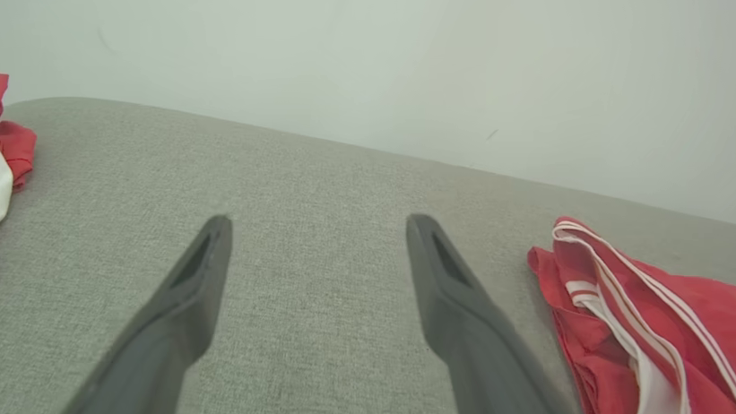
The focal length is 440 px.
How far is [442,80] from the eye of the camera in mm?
646

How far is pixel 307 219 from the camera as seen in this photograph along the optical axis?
325mm

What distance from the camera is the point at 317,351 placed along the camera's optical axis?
230 mm

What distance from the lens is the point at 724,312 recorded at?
28.5 cm

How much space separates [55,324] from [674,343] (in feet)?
1.12

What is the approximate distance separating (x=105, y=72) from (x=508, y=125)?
606mm

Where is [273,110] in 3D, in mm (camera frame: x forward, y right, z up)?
(646, -141, 145)

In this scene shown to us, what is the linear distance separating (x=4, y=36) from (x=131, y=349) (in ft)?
2.44

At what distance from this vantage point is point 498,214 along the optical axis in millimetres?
424

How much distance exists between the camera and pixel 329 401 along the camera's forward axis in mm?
210

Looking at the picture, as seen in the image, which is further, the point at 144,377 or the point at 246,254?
the point at 246,254

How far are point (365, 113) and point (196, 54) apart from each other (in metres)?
0.26

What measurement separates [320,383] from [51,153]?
0.953 ft

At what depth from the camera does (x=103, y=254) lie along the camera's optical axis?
0.800ft

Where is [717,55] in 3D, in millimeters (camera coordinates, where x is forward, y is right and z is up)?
(657, 492, 215)

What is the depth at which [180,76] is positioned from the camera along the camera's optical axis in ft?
2.01

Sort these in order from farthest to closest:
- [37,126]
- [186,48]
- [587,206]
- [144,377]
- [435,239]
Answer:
[186,48]
[587,206]
[37,126]
[435,239]
[144,377]

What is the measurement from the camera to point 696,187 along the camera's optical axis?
2.478 ft

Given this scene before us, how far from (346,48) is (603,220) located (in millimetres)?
388

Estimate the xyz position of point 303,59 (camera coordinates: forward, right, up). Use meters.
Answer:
(0.617, -0.091, 0.210)

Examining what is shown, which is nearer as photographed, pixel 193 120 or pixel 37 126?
pixel 37 126

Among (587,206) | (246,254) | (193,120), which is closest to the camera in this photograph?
(246,254)

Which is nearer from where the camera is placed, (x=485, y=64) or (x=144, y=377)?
(x=144, y=377)
